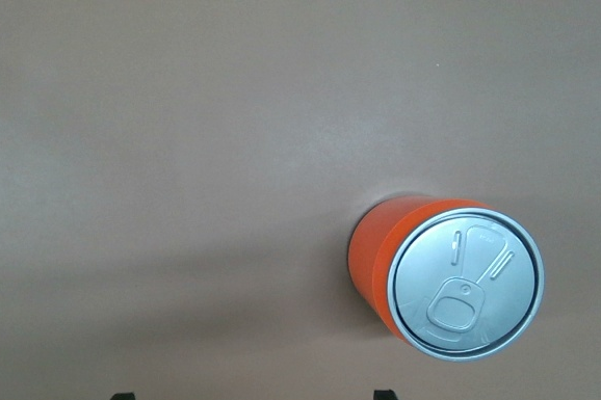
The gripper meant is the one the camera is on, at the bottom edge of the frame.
**Question:** The grey pull-tab lid at (465, 283) within 20 centimetres of the fingers' ends? True or false?
**Answer:** false

